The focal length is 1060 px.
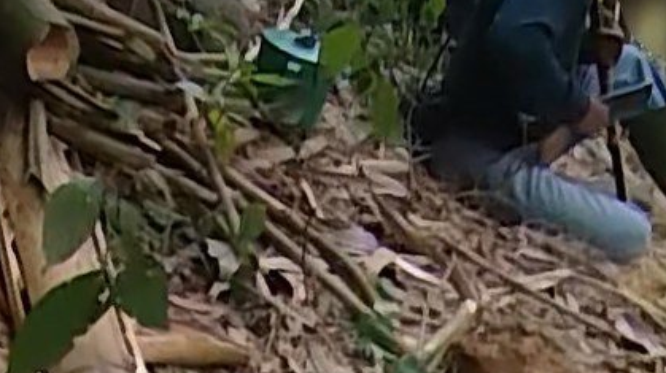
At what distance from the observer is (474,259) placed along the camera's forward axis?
4.885ft

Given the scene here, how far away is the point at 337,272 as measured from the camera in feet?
4.057

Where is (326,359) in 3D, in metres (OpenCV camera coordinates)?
(-0.007, 0.174, 1.074)

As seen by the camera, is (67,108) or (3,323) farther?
(67,108)

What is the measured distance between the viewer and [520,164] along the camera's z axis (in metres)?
2.010

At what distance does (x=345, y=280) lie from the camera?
122.4 centimetres

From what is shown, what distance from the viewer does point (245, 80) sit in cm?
153.1

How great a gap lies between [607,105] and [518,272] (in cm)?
55.8

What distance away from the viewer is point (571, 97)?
1.983m

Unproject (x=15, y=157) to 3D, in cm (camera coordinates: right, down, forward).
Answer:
(-34.9, -3.1, 114.3)

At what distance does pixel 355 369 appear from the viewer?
42.31 inches

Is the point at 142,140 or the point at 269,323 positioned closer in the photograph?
the point at 269,323

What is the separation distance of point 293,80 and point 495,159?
0.655 meters

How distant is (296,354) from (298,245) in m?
0.211

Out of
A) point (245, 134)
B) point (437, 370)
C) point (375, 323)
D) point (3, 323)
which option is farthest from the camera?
point (245, 134)

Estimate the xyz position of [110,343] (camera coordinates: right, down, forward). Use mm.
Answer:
(-184, 130, 871)

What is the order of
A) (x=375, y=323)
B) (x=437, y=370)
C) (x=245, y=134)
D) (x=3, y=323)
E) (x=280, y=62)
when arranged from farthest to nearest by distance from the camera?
(x=280, y=62) → (x=245, y=134) → (x=375, y=323) → (x=437, y=370) → (x=3, y=323)

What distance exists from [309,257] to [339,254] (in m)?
0.044

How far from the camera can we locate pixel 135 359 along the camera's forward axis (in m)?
0.881

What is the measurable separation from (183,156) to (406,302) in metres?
0.326

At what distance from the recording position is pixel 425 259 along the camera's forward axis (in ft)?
4.656

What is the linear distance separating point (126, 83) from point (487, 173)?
822mm
